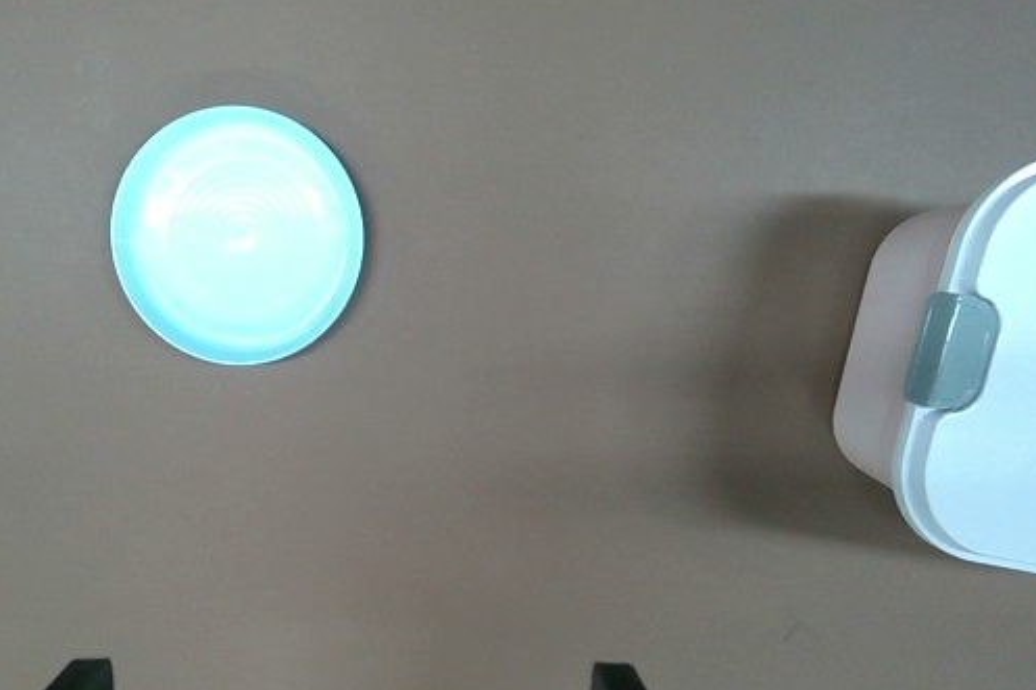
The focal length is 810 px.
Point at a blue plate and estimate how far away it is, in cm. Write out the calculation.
Pixel: (236, 234)
Opposite edges: (236, 107), (236, 363)
Apparent size = 363 - 107 = 256 px
Real size ~ 18.4 cm
Distance from the camera = focal length * real size / apparent size = 810 * 18.4 / 256 = 58.2 cm
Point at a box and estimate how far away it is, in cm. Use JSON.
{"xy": [1005, 440], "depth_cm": 45.9}
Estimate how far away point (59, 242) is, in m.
0.60
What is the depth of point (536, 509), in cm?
63.1
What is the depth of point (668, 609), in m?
0.64
